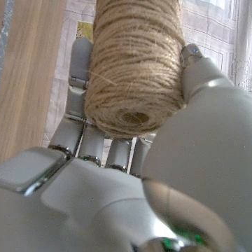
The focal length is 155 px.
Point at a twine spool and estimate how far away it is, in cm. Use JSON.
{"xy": [134, 63], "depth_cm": 8.7}
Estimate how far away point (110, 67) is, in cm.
9.0
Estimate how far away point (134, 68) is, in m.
0.09
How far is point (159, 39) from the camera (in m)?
0.09
